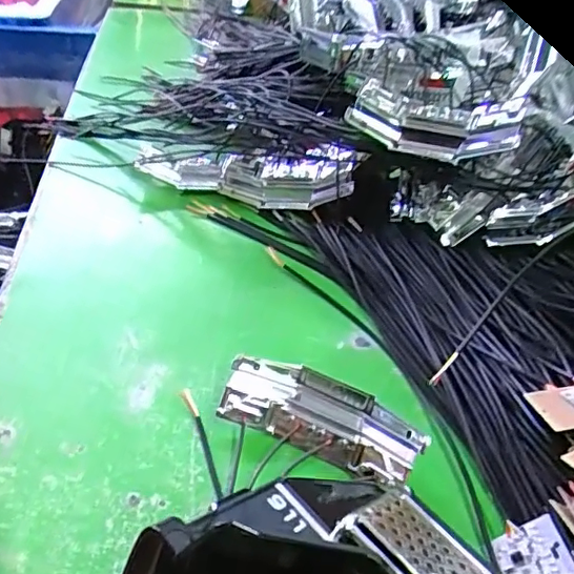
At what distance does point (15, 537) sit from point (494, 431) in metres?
0.227

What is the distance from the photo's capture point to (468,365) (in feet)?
1.040

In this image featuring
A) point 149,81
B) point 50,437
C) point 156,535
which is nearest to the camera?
point 156,535

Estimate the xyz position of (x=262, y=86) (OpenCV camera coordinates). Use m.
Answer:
(-0.020, -0.162, 0.481)

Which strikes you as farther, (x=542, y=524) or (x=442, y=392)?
(x=442, y=392)

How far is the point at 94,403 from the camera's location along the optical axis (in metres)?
0.304

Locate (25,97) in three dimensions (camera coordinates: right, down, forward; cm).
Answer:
(-36.0, -26.2, 81.9)

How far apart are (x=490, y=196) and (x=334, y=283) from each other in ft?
0.378

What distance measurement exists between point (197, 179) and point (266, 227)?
76mm

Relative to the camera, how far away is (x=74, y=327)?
1.152 ft

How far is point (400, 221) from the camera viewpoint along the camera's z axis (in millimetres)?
417

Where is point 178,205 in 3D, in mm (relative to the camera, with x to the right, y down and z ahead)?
(-82, -61, 445)

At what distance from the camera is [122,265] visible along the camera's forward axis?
0.400m

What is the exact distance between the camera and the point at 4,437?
0.284 metres

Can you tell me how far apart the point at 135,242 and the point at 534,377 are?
27.0cm

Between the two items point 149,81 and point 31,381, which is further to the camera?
point 149,81

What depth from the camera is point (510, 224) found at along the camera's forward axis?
1.220 ft

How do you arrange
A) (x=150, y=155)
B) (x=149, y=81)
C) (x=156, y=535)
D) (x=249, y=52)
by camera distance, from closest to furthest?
(x=156, y=535) < (x=150, y=155) < (x=249, y=52) < (x=149, y=81)

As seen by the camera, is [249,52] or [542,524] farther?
[249,52]

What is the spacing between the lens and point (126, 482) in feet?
0.881

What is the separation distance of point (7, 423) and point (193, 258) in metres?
0.162

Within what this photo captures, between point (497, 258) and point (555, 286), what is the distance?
43 mm

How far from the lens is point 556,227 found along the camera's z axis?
0.374 metres
